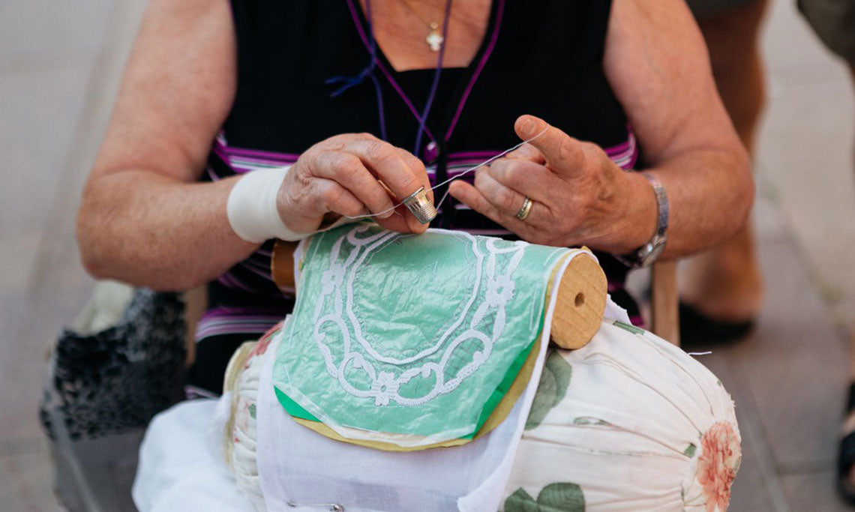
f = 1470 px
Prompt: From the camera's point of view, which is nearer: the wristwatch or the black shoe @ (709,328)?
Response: The wristwatch.

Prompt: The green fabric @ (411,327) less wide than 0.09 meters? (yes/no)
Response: No.

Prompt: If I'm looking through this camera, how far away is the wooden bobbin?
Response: 1.1 meters.

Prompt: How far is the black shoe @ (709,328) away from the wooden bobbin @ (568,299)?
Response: 1.2 meters.

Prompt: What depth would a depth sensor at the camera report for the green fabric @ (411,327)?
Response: 1.2 meters.

